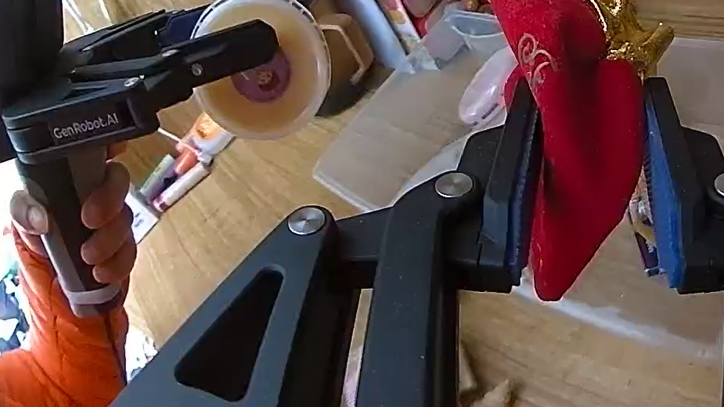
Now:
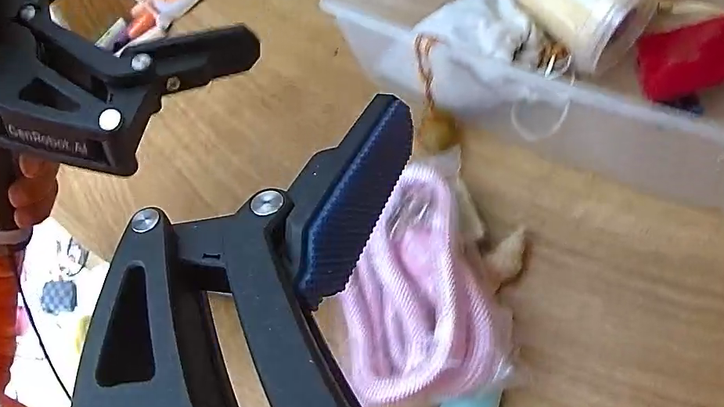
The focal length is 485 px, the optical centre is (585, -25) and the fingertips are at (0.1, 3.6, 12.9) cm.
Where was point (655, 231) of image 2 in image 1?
[638, 382]
